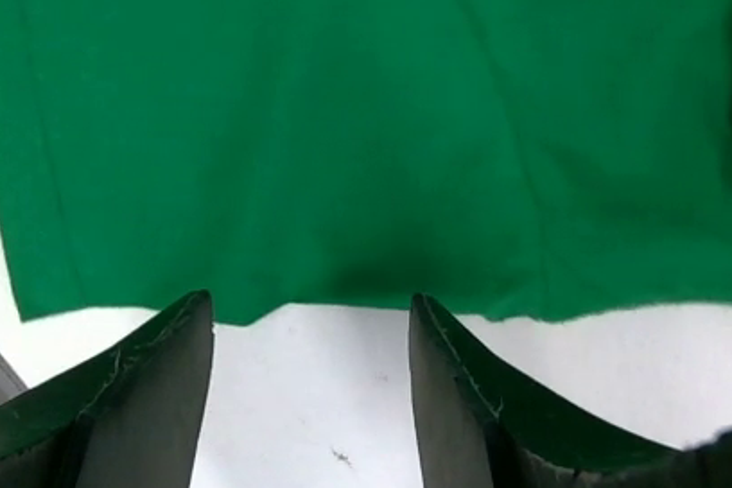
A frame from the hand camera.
The fingertips would draw level with the green hem located at <365, 295> after a forward move of 5.0 cm.
Compared with the jaws, the green hem located at <365, 295> is off to the right.
